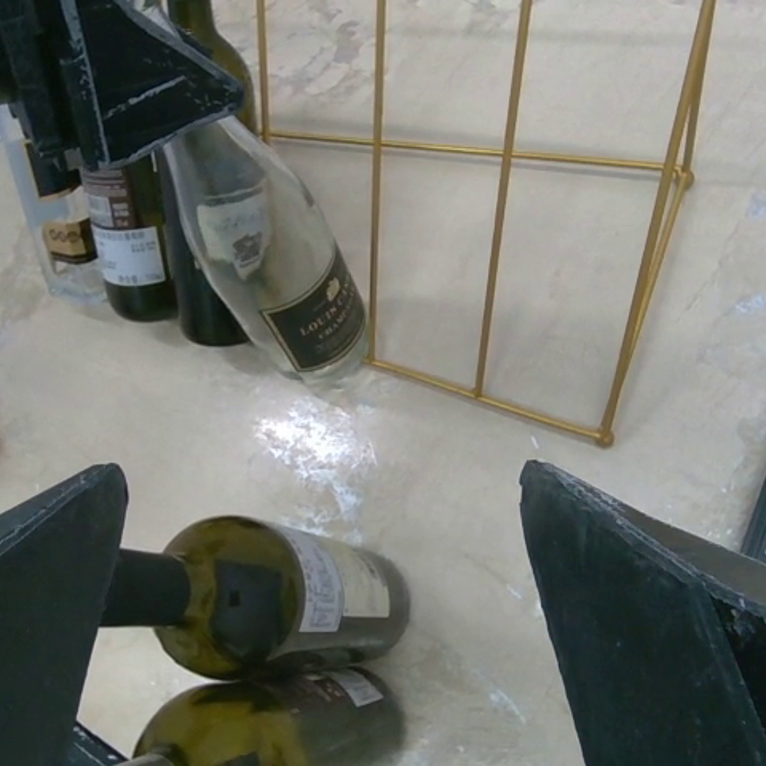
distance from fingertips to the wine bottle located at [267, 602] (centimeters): 16
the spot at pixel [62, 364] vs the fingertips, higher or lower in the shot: higher
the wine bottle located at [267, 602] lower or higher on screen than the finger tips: lower
